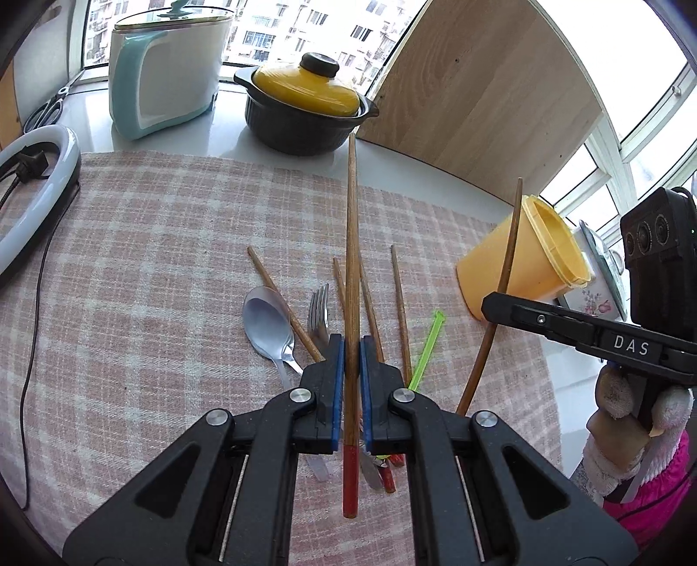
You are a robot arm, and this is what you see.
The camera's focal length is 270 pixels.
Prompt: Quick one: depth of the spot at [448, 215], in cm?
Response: 40.4 cm

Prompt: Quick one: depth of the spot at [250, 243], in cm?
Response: 23.0 cm

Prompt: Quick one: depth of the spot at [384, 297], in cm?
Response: 26.8 cm

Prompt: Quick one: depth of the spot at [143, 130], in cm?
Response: 20.8 cm

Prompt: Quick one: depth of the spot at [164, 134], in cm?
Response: 24.2 cm

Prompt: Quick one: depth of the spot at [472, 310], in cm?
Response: 31.1 cm

